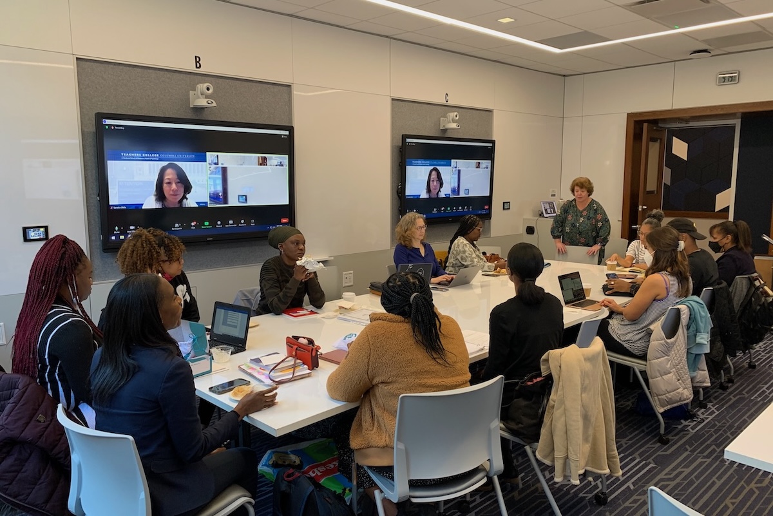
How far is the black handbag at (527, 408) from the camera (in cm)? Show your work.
Opposite edges: (539, 373), (522, 440)
Real size ≈ 31.4 cm
Size in the image = √((539 - 522)² + (440 - 373)²) = 69 px
Focal length ≈ 560 px
Distance = focal length · real size / size in the image = 560 · 31.4 / 69 = 254.8 cm
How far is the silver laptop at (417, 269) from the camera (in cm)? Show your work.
Opposite edges: (397, 266), (431, 277)
Real size ≈ 26.1 cm
Size in the image = √((431 - 397)² + (277 - 266)²) = 36 px
Distance = focal length · real size / size in the image = 560 · 26.1 / 36 = 406.0 cm
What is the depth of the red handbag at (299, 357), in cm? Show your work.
Opposite edges: (271, 367), (318, 367)
Real size ≈ 21.5 cm
Size in the image = 318 - 271 = 47 px
Distance = focal length · real size / size in the image = 560 · 21.5 / 47 = 256.2 cm
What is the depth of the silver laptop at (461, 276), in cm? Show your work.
Opposite edges: (447, 285), (480, 267)
Real size ≈ 30.1 cm
Size in the image = √((480 - 447)² + (285 - 267)²) = 38 px
Distance = focal length · real size / size in the image = 560 · 30.1 / 38 = 443.6 cm
